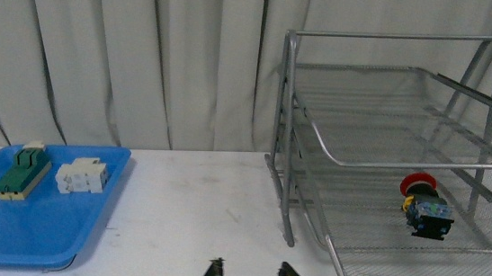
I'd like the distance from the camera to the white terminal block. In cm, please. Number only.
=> 59.2
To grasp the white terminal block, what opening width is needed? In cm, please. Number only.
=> 8.2
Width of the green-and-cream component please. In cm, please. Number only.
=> 5.8
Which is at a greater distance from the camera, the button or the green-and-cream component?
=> green-and-cream component
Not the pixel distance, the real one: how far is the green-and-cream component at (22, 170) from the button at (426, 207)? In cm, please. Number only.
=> 60.5
